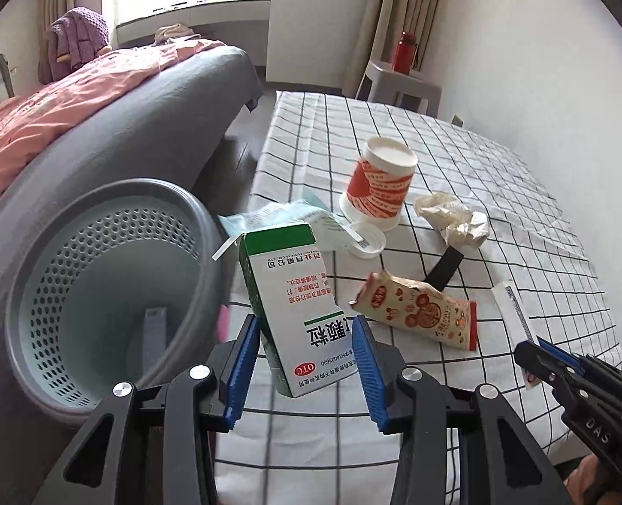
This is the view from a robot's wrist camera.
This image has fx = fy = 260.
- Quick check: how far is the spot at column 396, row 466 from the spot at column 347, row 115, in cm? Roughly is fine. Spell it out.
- Fifty-three centimetres.
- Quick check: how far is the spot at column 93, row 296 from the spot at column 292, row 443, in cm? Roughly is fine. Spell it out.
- Thirty-four centimetres.
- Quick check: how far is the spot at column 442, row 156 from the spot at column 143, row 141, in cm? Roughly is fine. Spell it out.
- Fifty-five centimetres.
